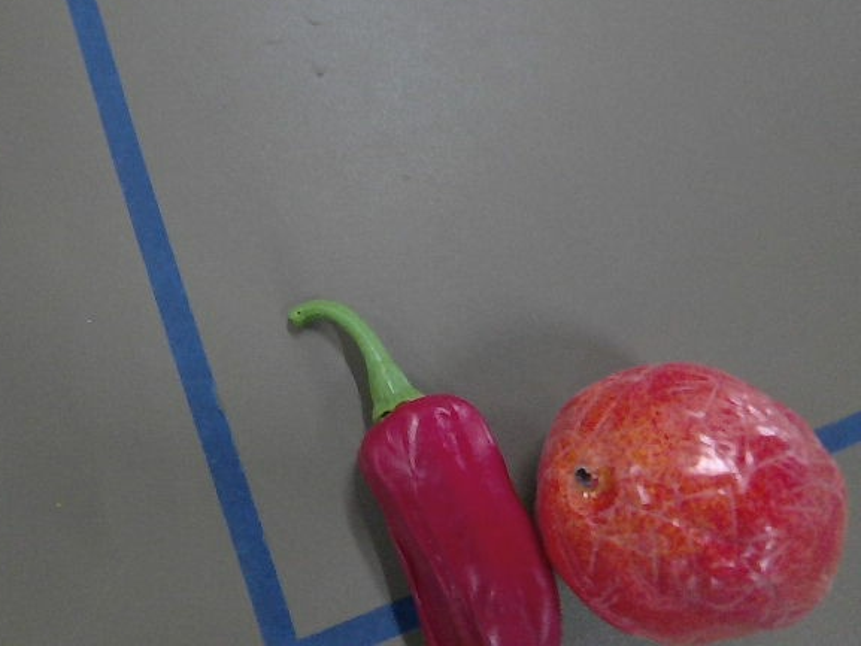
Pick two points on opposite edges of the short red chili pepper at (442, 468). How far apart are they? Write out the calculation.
Physical size ≈ 3.8 cm
Edges: (377, 496), (496, 446)
Size in pixels = √((496 − 377)² + (496 − 446)²) = 129 px
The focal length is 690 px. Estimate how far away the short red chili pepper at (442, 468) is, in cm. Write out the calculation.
Depth = focal length × physical size / size in pixels = 690 × 3.8 / 129 = 20.3 cm
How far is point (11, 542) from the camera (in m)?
0.212
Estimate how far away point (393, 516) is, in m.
0.202
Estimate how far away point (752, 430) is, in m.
0.169
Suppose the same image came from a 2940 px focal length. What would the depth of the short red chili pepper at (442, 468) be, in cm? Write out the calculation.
Depth = focal length × physical size / size in pixels = 2940 × 3.8 / 129 = 86.6 cm
